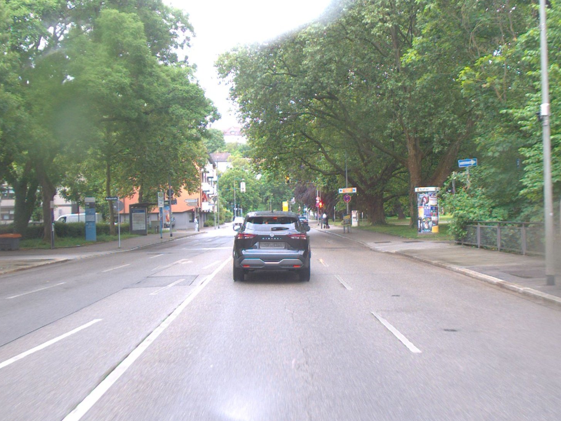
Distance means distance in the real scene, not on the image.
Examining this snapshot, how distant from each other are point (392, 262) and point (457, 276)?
4.82 m

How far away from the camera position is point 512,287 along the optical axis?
1270 centimetres

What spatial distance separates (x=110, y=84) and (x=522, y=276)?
69.2ft

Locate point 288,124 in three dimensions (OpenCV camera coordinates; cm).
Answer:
(67, -668, 5084)

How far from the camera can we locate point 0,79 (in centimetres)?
2341

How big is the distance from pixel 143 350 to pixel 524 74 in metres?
20.6

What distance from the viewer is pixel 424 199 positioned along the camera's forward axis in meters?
36.7

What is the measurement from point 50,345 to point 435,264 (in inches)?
524

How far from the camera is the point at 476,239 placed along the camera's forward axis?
24.3 meters

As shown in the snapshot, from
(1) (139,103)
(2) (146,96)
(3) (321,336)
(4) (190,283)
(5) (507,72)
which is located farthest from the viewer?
(1) (139,103)

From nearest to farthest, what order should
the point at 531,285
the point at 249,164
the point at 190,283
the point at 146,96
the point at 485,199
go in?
1. the point at 531,285
2. the point at 190,283
3. the point at 485,199
4. the point at 146,96
5. the point at 249,164

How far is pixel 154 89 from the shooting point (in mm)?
32793

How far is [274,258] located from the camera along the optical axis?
13.5 meters

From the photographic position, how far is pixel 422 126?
41.8 metres

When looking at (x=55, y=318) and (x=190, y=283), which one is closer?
(x=55, y=318)

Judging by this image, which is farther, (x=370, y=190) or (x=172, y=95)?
(x=370, y=190)

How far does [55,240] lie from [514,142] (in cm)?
2607

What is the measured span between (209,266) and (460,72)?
1091 centimetres

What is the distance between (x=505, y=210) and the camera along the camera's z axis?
24.2 metres

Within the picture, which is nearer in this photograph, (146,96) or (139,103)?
(146,96)

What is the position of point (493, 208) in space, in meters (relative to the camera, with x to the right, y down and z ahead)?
(8.49, -0.07, 24.63)

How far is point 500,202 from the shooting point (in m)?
25.2

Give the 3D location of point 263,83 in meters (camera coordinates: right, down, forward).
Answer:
(-1.23, -8.54, 43.78)
